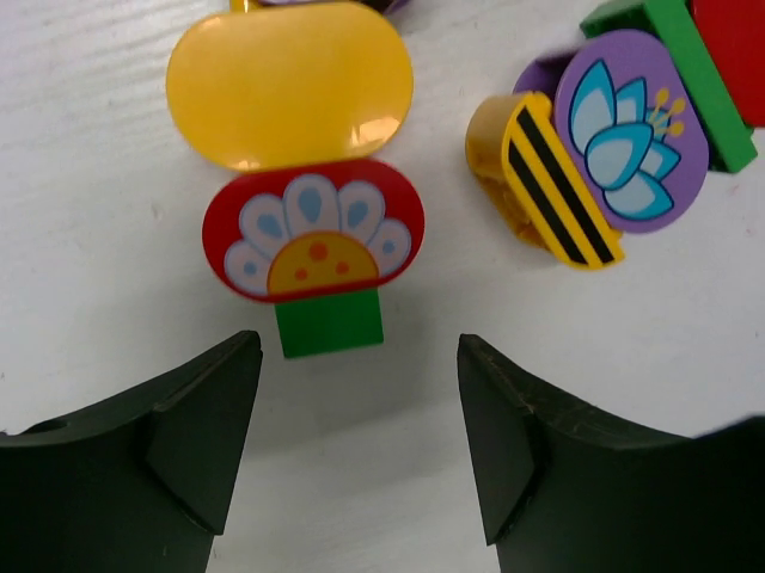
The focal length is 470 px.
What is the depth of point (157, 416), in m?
0.08
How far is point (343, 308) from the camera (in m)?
0.14
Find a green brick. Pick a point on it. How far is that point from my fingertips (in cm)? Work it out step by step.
Where the fingertips would meet: pixel (356, 343), depth ≈ 14.9 cm
Green brick: pixel (331, 326), depth ≈ 14.5 cm
Ahead = object depth - fingertip depth = 14.5 - 14.9 = -0.4 cm
Right of the fingertips ≈ -0.8 cm
Down from the fingertips ≈ -0.6 cm
Straight-line distance = sqrt(ahead^2 + right^2 + down^2) = sqrt((-0.4)^2 + (-0.8)^2 + (-0.6)^2) = 1.1 cm
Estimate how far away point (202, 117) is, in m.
0.12
